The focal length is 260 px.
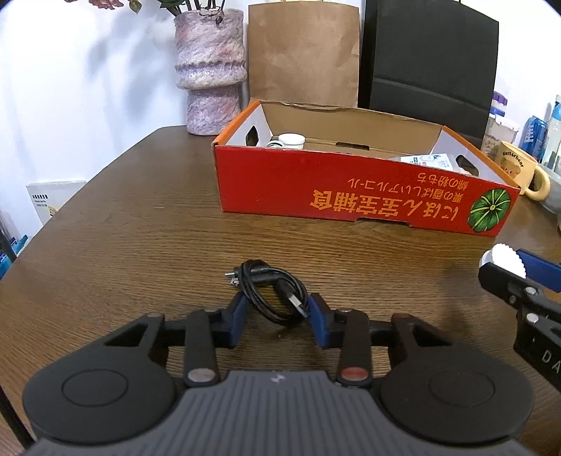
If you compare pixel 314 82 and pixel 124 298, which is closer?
pixel 124 298

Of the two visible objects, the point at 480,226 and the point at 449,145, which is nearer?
the point at 480,226

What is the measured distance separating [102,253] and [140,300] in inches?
3.16

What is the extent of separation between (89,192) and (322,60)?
437 mm

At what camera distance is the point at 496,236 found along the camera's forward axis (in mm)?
241

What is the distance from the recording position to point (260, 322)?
162 millimetres

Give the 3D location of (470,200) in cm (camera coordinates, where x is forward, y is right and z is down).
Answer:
(21.3, 19.5, -3.5)

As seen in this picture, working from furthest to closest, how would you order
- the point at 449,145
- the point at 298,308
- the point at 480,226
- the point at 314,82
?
the point at 314,82 → the point at 449,145 → the point at 480,226 → the point at 298,308

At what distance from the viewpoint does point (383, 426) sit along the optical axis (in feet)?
0.13

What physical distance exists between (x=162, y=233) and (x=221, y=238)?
60 millimetres

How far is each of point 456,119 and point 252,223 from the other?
1.411 ft

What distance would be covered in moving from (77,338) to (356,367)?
190mm

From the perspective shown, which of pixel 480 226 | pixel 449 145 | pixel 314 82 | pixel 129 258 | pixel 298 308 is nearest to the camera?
pixel 298 308

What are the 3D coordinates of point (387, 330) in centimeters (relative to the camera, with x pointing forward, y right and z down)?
(9.4, 4.4, 3.9)

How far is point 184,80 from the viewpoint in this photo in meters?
0.38

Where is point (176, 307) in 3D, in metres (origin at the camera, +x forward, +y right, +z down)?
(0.170, -0.073, 0.052)

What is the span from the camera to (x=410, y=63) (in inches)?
13.04

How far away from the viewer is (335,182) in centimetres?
22.2

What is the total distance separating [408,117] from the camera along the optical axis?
0.37 meters

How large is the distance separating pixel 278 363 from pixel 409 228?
0.19 meters

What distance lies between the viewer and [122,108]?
0.53 m

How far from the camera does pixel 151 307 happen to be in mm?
169
